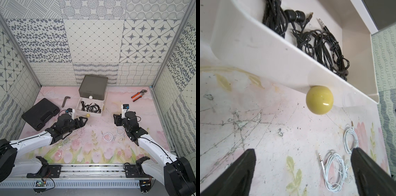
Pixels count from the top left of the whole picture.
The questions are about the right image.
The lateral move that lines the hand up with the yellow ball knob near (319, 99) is 1.6 centimeters to the right.
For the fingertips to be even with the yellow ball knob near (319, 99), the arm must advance 3.4 centimeters.
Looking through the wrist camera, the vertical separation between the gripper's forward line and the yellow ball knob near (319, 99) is 2.8 centimeters up.
